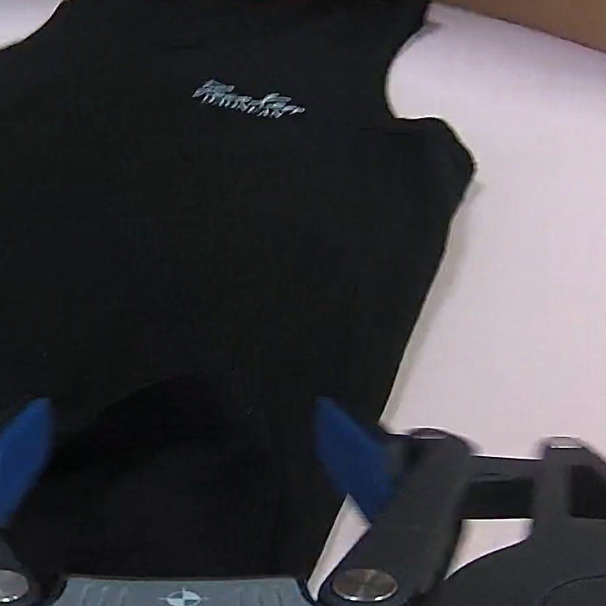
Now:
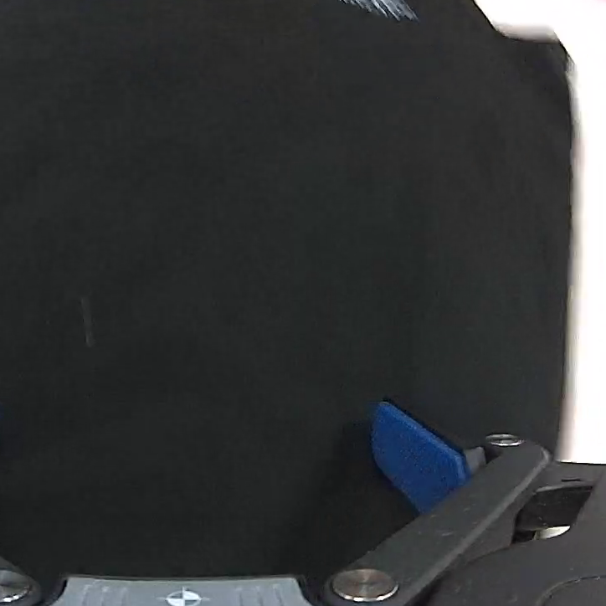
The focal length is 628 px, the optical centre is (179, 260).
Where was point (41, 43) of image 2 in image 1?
out of view
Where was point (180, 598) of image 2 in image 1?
on the gripper
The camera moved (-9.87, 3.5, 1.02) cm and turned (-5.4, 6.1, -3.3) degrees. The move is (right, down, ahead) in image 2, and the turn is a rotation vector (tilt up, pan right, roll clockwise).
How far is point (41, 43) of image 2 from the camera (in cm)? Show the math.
Same point in image 1: out of view, so can't triangulate
Depth by eye ~ 28.5 cm
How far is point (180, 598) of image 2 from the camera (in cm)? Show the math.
Same point in image 1: it moves with the camera, so can't triangulate
Depth by eye ~ 5.6 cm
